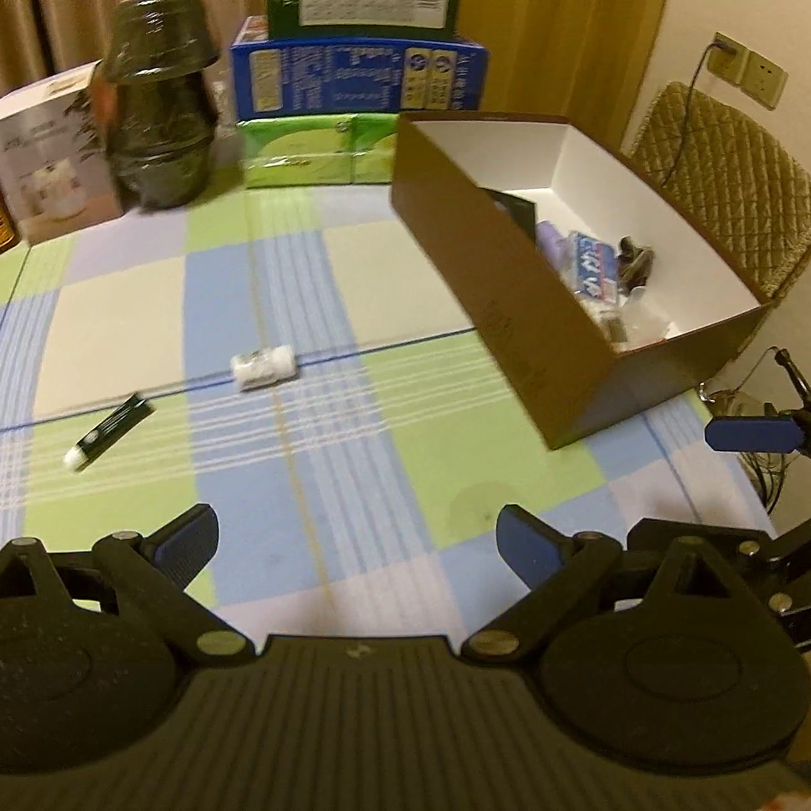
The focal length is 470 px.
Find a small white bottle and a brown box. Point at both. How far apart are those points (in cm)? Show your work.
Small white bottle: at (264, 367), depth ≈ 35.1 cm
Brown box: at (505, 292), depth ≈ 34.2 cm
Offset in the image plane ≈ 19.5 cm
Depth offset = 35.1 − 34.2 = 0.9 cm
Distance = √(offset in the image plane² + depth offset²) = √(19.5² + 0.9²) = 19.5 cm
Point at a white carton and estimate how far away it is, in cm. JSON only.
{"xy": [53, 153], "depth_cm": 38.1}
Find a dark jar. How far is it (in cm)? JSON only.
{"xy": [161, 105], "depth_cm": 38.8}
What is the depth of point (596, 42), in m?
0.595
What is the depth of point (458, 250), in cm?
39.3
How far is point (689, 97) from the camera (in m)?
0.558
